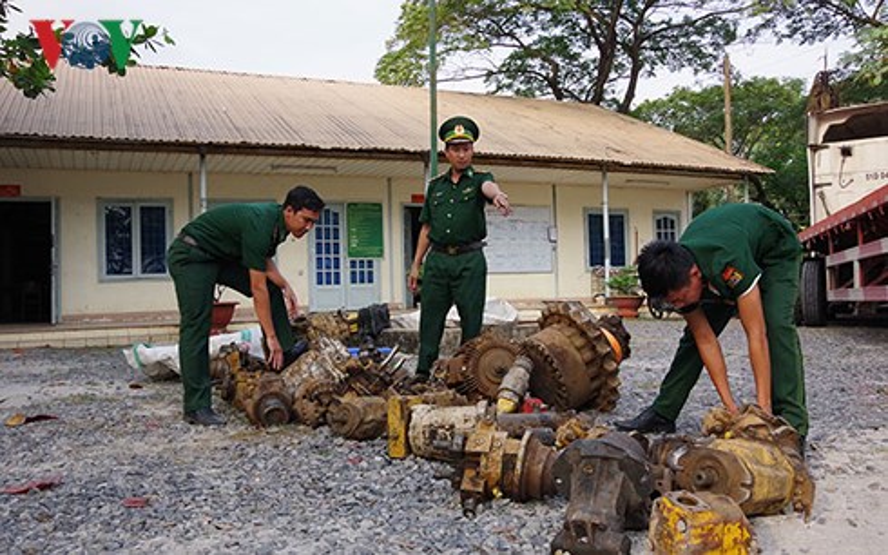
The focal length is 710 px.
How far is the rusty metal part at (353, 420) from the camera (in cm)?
355.5
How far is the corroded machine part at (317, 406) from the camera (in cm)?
387.5
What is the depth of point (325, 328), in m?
5.79
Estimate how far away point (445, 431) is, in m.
3.10
